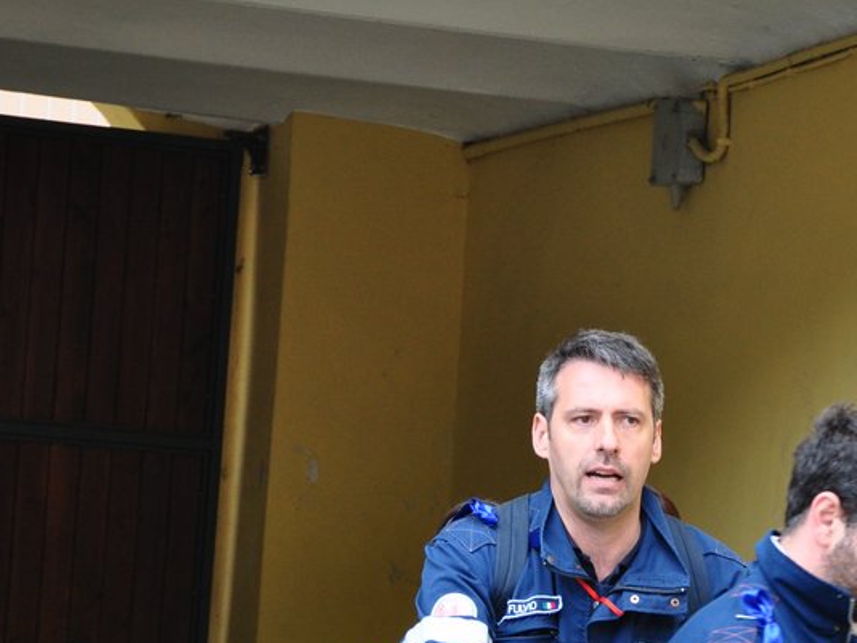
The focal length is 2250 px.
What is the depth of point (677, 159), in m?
7.934
